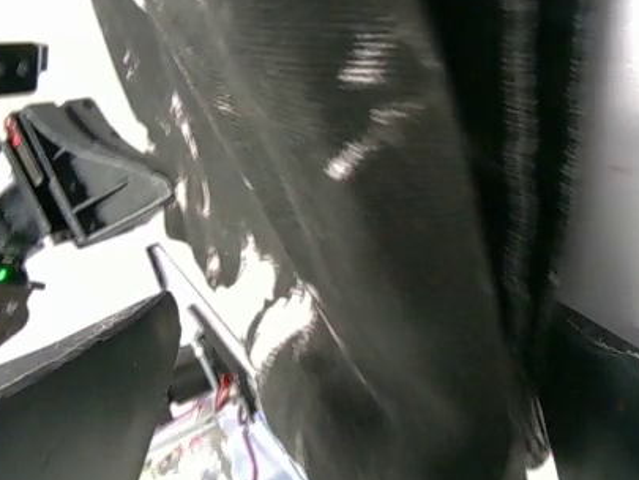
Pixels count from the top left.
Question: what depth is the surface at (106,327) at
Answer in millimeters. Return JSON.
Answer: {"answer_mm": 124}

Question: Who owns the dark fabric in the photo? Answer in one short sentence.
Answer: I can't tell from the photo who owns it.

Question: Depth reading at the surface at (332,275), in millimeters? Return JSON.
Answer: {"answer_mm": 126}

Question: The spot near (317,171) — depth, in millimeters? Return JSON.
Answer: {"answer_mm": 111}

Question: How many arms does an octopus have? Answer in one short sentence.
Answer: An octopus has eight arms.

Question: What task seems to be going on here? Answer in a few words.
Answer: Handling or folding cloth

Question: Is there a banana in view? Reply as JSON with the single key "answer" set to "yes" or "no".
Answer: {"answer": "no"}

